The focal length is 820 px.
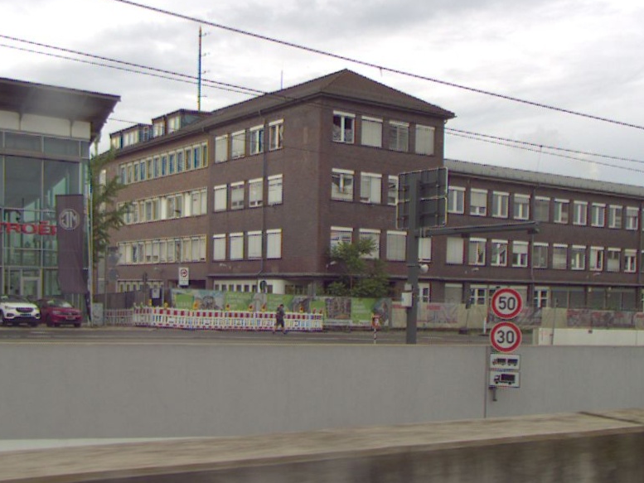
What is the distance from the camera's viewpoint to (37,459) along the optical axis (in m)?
10.9

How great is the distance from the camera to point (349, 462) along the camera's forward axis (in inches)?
576

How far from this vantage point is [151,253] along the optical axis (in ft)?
248

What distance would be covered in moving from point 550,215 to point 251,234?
2798 cm

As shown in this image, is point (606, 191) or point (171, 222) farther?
point (606, 191)

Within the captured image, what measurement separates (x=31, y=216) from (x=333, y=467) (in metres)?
33.0

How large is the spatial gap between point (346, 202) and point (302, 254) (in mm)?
4651

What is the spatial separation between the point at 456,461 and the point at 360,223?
1708 inches

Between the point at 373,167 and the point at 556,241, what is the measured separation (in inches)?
918

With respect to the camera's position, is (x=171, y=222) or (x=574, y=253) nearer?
(x=171, y=222)

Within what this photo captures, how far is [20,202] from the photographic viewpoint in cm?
4256

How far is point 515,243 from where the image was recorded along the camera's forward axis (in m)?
72.1

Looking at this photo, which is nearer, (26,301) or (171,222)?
(26,301)

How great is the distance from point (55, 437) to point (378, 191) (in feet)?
166

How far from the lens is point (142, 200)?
76.9 meters

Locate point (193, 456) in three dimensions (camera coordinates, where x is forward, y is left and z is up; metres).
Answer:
(12.54, 2.01, -3.25)

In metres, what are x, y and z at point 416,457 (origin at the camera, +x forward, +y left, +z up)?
(15.75, -1.77, -3.97)

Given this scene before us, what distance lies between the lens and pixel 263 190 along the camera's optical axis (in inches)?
2417

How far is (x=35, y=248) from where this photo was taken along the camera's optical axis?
4311 cm

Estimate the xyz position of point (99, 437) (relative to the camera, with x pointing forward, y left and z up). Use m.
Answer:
(11.54, 3.27, -2.75)

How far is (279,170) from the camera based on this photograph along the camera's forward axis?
5992 centimetres

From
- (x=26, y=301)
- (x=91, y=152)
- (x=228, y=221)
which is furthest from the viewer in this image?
(x=228, y=221)

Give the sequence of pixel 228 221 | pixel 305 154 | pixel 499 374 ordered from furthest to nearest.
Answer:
pixel 228 221
pixel 305 154
pixel 499 374
